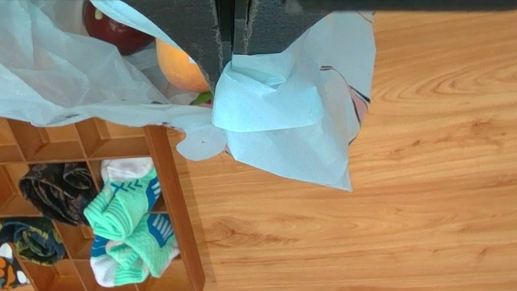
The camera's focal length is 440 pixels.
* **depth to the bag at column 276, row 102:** 127 millimetres
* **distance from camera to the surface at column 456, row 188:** 544 millimetres
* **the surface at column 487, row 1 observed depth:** 35 millimetres
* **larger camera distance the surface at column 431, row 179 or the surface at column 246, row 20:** the surface at column 431, row 179
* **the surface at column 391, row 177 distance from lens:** 544 millimetres
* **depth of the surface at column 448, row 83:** 476 millimetres
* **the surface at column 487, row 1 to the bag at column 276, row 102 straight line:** 92 millimetres
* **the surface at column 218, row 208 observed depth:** 595 millimetres
